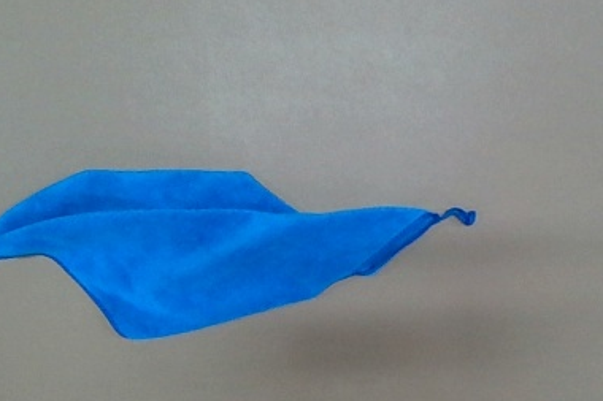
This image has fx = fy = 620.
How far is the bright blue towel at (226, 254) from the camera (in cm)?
56.1
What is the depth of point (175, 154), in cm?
53.9
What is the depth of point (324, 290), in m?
0.559
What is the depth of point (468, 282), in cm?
56.0
